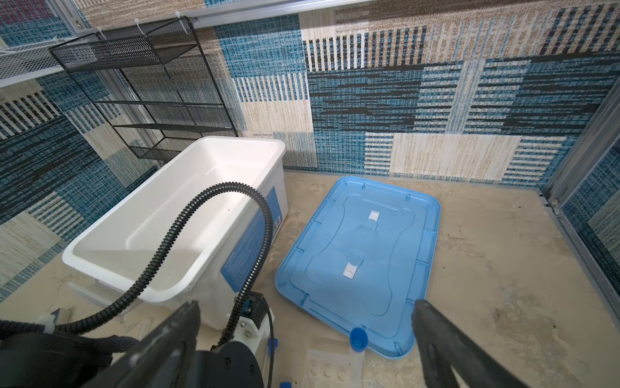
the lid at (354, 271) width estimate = 25.5 cm
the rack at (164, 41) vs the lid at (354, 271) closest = the lid
